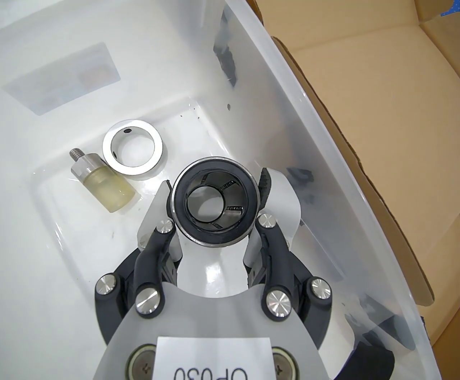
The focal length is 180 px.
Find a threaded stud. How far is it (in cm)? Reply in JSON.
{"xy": [102, 183], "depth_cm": 13.7}
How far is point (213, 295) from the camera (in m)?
0.156
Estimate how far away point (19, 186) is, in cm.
14.5
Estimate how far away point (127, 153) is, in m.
0.162
